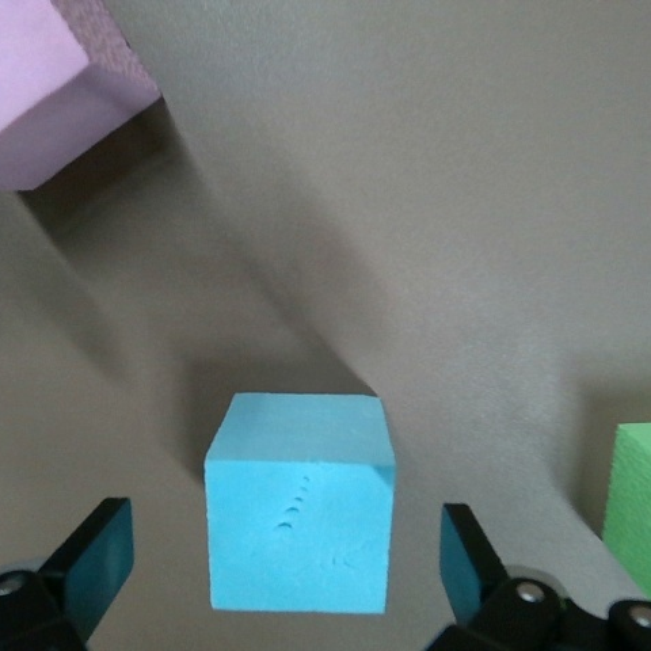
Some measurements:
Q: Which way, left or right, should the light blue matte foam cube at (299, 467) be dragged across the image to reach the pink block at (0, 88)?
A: left
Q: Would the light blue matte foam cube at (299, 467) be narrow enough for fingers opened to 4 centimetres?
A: no
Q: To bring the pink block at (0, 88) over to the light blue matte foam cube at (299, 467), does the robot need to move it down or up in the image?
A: down
